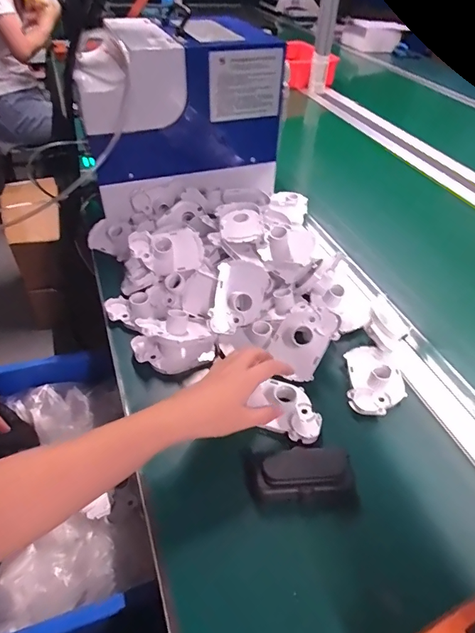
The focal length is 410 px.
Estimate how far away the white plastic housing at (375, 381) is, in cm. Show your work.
Endpoints: (375, 346), (375, 415)
Physical span ≈ 8.7 cm
Span in pixels = 415 − 346 = 69 px
Distance = focal length × physical span ÷ span in pixels = 410 × 8.7 ÷ 69 = 51.7 cm
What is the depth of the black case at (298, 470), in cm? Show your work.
Endpoints: (254, 476), (352, 470)
Physical span ≈ 10.1 cm
Span in pixels = √((352 − 254)² + (476 − 470)²) = 98 px
Distance = focal length × physical span ÷ span in pixels = 410 × 10.1 ÷ 98 = 42.3 cm
